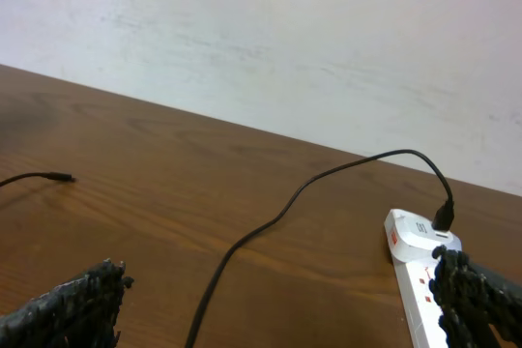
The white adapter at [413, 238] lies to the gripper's right.
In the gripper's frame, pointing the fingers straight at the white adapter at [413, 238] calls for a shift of 14.9 cm to the right and 12.7 cm down.
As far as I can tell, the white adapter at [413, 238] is 32.7 cm from the camera.
